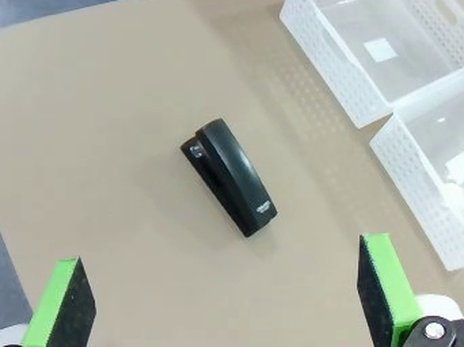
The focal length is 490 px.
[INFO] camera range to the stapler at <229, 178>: 47 centimetres
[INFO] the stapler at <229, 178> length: 11 centimetres
